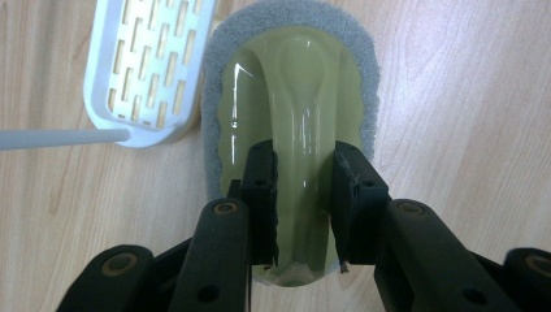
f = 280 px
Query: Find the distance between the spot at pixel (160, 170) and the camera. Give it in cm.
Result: 20.2 centimeters.
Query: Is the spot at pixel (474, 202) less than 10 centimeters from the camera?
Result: No.
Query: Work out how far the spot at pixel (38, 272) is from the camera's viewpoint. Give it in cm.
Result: 22.2 centimeters.
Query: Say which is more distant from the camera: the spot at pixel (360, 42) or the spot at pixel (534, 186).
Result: The spot at pixel (534, 186).
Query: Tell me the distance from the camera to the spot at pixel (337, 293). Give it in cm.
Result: 20.0 centimeters.
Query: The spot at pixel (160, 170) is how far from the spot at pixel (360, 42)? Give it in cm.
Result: 15.6 centimeters.
